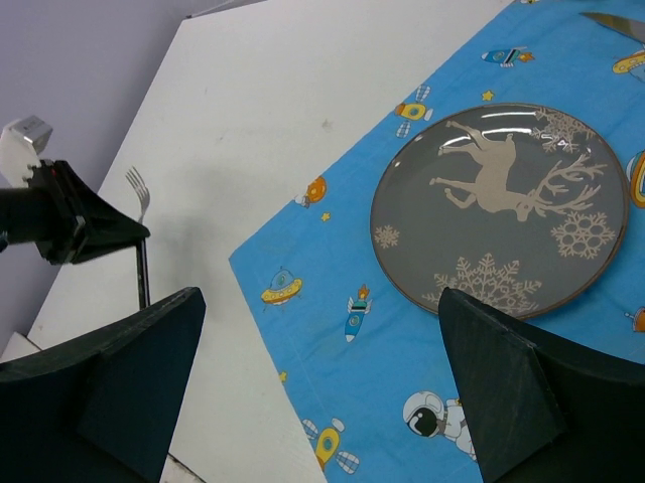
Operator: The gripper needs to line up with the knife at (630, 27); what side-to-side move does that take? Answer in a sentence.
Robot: Lining my fingers up with the knife at (630, 27) takes a sideways move of 283 mm to the right.
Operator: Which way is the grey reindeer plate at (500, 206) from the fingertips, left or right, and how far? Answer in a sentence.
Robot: The left-right offset of the grey reindeer plate at (500, 206) with respect to the end effector is 162 mm to the right.
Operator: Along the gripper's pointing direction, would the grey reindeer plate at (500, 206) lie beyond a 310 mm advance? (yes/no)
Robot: no
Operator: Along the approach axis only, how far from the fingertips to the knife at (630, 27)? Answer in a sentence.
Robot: In the gripper's forward direction, the gap from the tips to the knife at (630, 27) measures 303 mm.
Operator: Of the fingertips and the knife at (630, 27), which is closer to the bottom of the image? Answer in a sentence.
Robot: The fingertips are closer to the bottom edge than the knife at (630, 27).
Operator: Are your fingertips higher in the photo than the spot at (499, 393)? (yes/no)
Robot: Yes.
